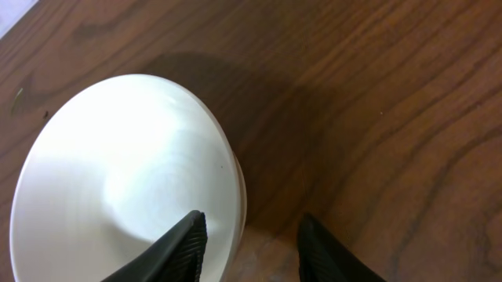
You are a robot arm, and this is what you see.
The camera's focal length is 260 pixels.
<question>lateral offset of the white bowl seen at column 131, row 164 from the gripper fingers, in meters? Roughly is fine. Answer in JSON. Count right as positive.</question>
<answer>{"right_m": -0.07}</answer>
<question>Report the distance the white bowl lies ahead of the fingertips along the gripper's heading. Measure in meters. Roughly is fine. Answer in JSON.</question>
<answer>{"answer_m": 0.05}</answer>
